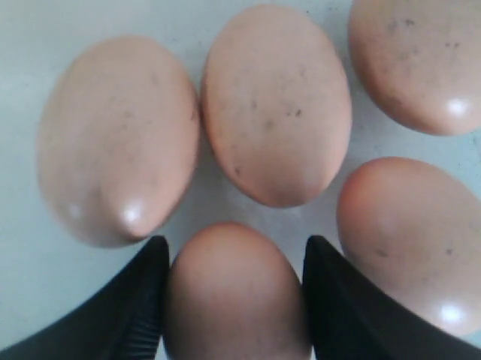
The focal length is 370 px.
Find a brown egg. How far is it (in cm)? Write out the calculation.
Location: (117, 140)
Edge pixels: (114, 245), (121, 36)
Apparent span = sqrt((121 - 114)**2 + (245 - 36)**2) = 209 px
Actual span ~ 4.8 cm
Distance from the camera = focal length * actual span / apparent span = 370 * 4.8 / 209 = 8.5 cm
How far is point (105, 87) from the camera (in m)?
0.080
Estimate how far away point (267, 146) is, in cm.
8.4
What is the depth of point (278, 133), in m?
0.083
